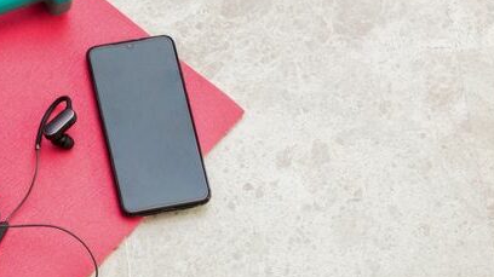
The black smartphone at (148,125) — how wide is it in reality? 0.3 ft
What's the range from the camera to the black smartphone at (148,125)? 4.3 ft
What is the real-world size of the black smartphone at (148,125) at its longest? 0.5 ft
